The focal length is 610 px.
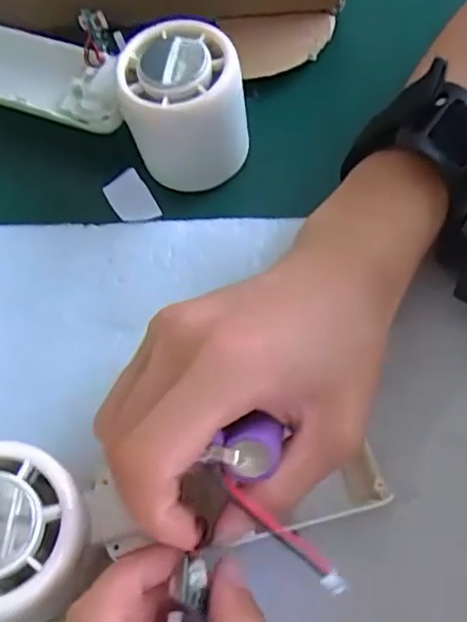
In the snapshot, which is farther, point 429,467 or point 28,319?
point 28,319

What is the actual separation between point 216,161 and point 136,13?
102 millimetres

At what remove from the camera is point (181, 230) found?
11.57 inches

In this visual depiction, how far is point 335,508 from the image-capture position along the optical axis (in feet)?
0.75

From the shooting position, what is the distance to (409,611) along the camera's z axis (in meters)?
0.21

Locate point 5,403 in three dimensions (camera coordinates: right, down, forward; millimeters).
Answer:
(-98, 40, 264)

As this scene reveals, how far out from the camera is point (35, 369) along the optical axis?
10.74 inches

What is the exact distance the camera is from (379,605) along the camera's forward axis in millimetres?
216

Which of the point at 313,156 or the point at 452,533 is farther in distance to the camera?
the point at 313,156

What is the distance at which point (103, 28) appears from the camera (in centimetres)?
33.5

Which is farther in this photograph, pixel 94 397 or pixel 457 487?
pixel 94 397

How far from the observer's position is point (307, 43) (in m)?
0.35

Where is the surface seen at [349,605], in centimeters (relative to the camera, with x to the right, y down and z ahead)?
(4.3, 10.9, 21.6)

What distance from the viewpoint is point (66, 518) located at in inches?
7.64

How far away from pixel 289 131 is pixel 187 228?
0.337ft

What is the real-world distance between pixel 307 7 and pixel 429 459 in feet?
0.84

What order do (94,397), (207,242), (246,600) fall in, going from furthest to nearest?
1. (207,242)
2. (94,397)
3. (246,600)

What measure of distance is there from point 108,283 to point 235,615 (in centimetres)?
15.9

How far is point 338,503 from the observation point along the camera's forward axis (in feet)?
0.76

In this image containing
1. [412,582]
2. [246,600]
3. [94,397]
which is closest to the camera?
[246,600]

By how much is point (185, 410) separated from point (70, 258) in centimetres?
14.5

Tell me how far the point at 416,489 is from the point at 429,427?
0.03 m

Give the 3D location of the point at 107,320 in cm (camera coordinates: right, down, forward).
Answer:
(-5.7, 0.5, 28.0)
